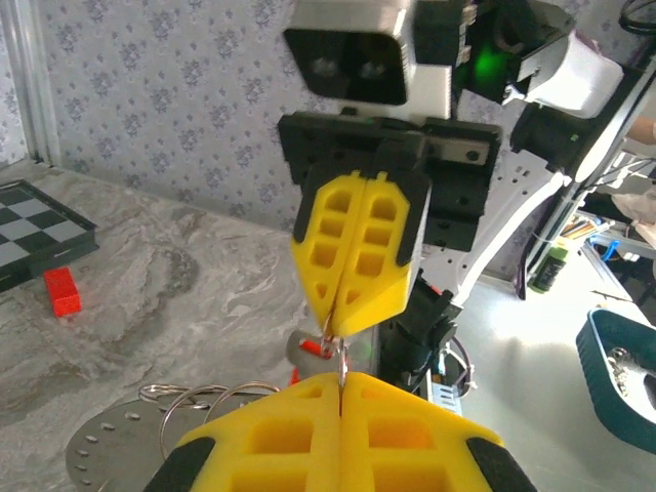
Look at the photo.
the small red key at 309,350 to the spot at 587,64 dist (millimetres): 364
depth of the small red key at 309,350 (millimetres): 168
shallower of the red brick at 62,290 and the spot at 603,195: red brick at 62,290
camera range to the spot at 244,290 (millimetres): 629
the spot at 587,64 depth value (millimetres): 353
